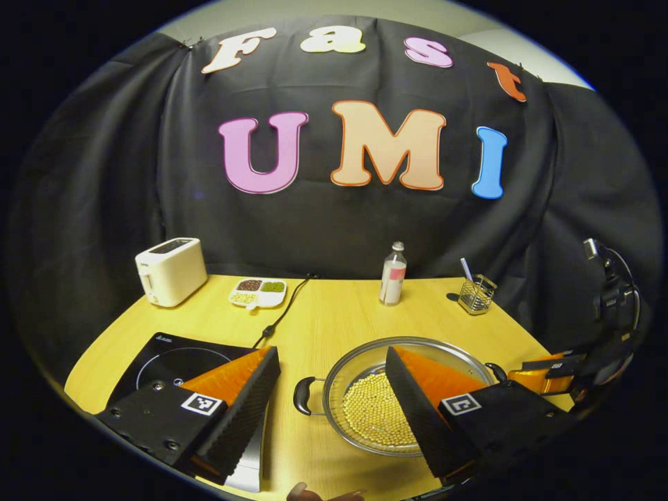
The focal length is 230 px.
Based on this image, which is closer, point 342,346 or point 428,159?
point 342,346

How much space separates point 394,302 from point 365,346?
0.28 m

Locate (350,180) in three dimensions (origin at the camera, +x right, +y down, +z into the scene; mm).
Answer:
(48, -231, 618)

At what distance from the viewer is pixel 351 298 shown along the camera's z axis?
0.61 m

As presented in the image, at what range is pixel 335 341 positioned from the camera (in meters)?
0.44

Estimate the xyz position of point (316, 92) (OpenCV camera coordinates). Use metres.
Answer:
(-0.050, -0.535, 0.506)

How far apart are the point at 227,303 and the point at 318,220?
1.279ft

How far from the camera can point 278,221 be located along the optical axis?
700 millimetres

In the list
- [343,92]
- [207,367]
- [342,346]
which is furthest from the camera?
[343,92]

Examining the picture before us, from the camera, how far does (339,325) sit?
0.49 meters

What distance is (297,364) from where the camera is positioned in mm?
368

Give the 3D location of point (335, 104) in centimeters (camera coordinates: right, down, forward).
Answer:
(0.4, -48.5, 51.8)

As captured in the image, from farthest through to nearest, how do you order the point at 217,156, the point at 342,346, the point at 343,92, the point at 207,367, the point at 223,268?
the point at 223,268, the point at 217,156, the point at 343,92, the point at 342,346, the point at 207,367

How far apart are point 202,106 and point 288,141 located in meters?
0.41

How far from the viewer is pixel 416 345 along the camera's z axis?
1.092 feet

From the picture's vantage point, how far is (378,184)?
2.029ft

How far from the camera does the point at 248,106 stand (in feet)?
1.77

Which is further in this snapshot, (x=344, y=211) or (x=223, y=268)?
(x=223, y=268)

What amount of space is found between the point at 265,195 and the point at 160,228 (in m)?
0.46

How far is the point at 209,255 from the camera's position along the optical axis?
2.482ft

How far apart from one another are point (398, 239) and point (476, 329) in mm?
391

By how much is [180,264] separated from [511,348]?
2.922 ft

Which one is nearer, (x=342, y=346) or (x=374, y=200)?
(x=342, y=346)
